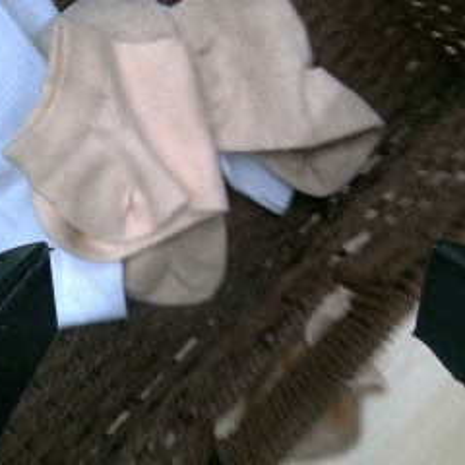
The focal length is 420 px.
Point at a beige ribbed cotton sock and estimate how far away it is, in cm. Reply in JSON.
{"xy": [111, 150], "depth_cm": 18.5}
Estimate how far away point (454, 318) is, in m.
0.084
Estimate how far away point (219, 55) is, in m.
0.211
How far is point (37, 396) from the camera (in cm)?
21.9
